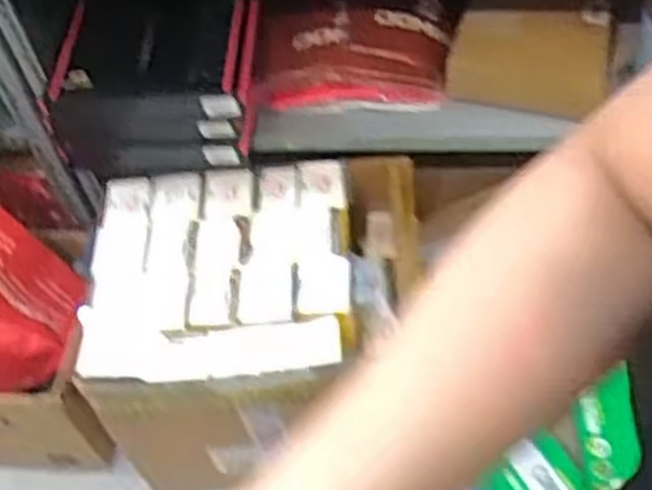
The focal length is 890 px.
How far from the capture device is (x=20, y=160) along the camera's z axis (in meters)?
1.34

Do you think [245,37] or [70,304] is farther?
[70,304]

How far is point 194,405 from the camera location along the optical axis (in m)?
1.13

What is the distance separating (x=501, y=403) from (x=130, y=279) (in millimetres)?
873

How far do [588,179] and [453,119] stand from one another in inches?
33.87

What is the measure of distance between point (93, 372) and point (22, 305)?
0.28 metres

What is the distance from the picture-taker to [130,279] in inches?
46.12

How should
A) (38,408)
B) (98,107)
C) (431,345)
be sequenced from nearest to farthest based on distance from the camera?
1. (431,345)
2. (98,107)
3. (38,408)

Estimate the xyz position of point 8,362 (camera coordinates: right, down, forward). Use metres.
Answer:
(-0.436, 0.159, 1.297)

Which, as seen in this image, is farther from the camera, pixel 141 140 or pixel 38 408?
pixel 38 408

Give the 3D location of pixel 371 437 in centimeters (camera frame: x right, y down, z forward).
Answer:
(1.8, 7.4, 35.9)

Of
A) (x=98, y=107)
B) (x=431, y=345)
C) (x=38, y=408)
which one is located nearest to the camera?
(x=431, y=345)

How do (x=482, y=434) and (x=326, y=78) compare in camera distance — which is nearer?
(x=482, y=434)

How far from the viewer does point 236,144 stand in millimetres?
1171

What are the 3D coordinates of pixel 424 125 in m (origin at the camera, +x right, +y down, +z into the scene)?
(0.136, -0.163, 1.209)

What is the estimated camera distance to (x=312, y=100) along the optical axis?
47.60 inches

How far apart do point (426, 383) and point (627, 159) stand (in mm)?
120

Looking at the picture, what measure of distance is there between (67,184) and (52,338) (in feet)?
0.76

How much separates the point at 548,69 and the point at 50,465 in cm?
96.3

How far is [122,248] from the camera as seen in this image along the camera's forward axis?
120.3 cm

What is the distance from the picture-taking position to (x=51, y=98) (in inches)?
43.33

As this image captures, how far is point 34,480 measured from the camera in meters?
1.46

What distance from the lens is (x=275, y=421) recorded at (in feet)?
3.87
